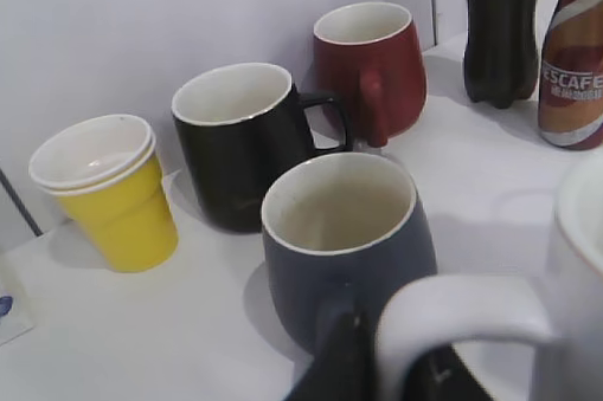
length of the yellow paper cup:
10 cm.
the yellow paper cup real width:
6 cm.
